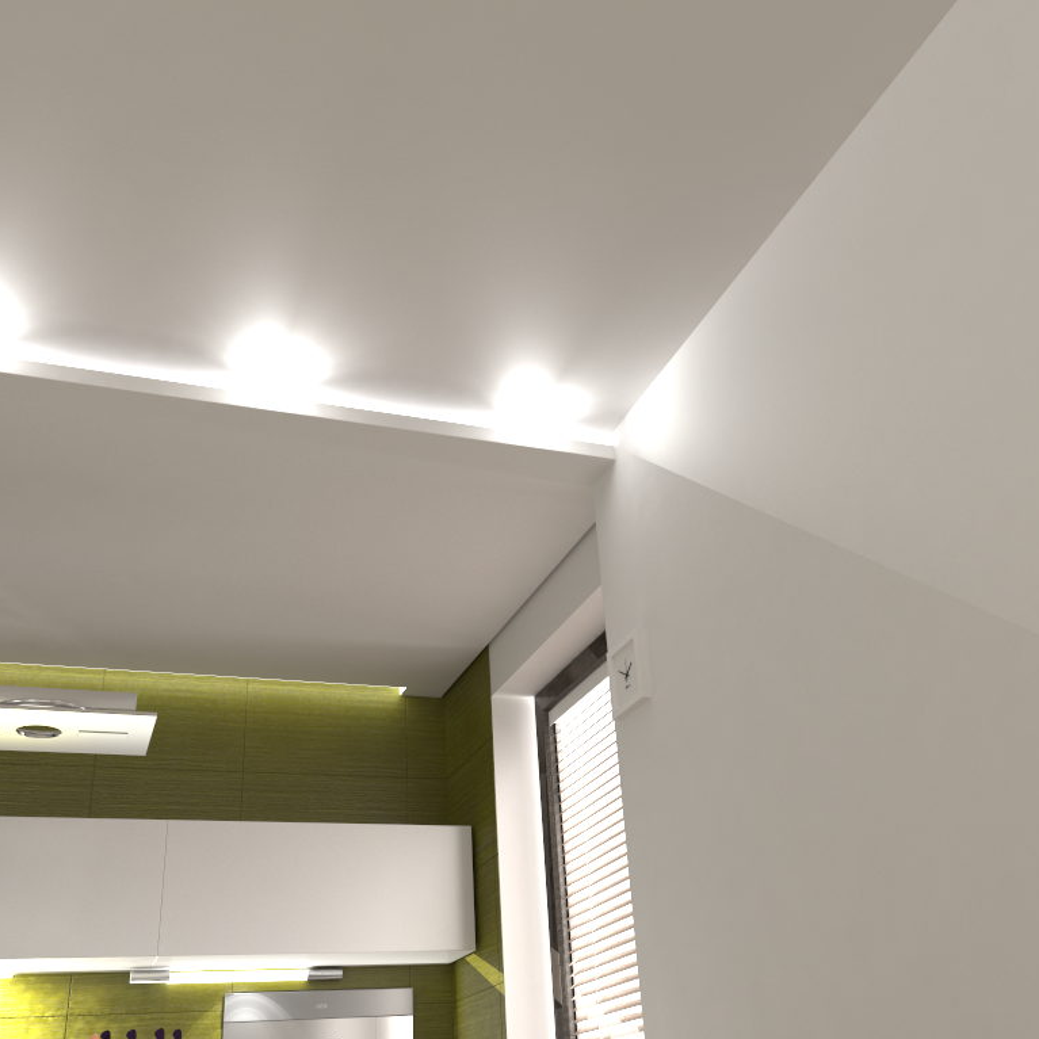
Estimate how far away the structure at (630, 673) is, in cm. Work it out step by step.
Endpoints: (643, 628), (615, 719)
True size ≈ 23.9 cm
Size in the image = sqrt((643 - 615)^2 + (719 - 628)^2) = 95 px
Focal length ≈ 1200 px
Depth = focal length * true size / size in the image = 1200 * 23.9 / 95 = 301.9 cm
